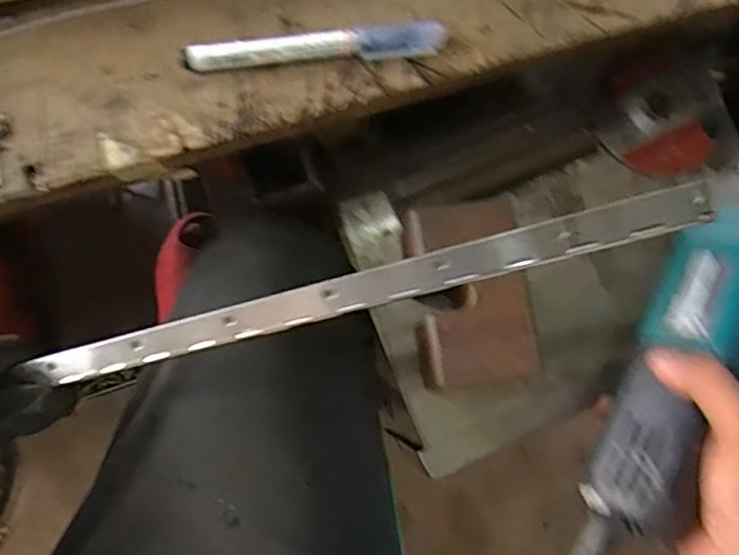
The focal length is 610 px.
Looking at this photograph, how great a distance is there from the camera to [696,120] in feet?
1.481

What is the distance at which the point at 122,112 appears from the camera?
1.077ft

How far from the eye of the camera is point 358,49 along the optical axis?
0.327 metres

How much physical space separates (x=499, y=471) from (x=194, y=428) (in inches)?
30.78

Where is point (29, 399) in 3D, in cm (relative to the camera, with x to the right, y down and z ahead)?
(-16.9, 6.1, 30.2)

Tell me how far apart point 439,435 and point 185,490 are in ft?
0.562

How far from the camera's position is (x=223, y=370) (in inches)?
12.30

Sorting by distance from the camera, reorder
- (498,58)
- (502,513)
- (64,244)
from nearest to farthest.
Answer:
1. (498,58)
2. (64,244)
3. (502,513)

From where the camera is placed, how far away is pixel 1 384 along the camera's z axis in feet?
0.991

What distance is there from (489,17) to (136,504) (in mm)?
317

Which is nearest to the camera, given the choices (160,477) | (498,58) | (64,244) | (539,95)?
(160,477)

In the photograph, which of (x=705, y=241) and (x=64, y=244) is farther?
(x=64, y=244)

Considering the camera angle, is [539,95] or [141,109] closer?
[141,109]

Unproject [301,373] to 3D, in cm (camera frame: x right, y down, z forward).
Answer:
(-3.5, 4.9, 31.0)

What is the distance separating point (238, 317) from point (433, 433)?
0.181 metres

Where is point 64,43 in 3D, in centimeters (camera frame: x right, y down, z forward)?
(-16.6, -12.7, 33.4)

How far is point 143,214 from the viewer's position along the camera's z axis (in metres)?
0.900

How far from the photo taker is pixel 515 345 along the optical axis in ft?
1.165

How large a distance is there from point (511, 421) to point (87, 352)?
26.3 cm

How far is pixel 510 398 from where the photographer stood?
406 mm

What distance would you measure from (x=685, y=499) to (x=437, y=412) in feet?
0.497

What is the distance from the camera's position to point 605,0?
343 mm

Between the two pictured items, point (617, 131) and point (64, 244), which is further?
point (64, 244)
